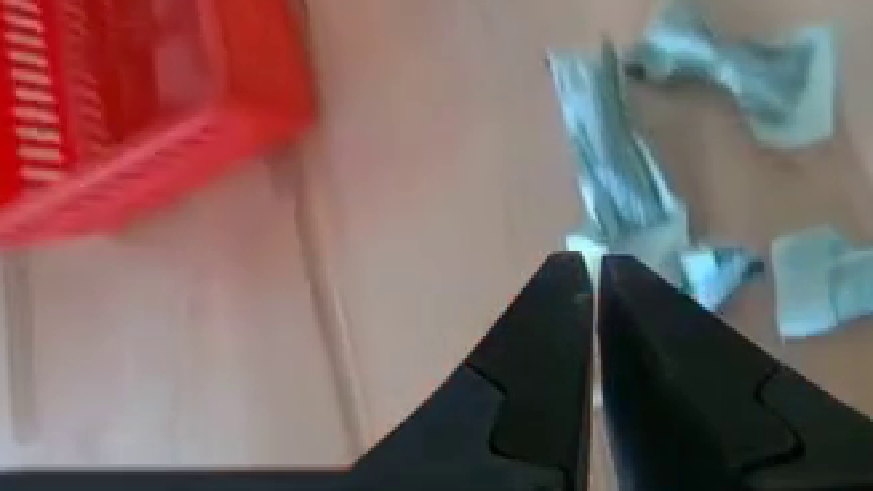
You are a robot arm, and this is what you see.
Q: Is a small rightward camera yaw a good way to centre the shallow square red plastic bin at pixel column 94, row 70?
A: No
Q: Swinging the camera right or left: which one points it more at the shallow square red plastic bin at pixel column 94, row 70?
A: Left
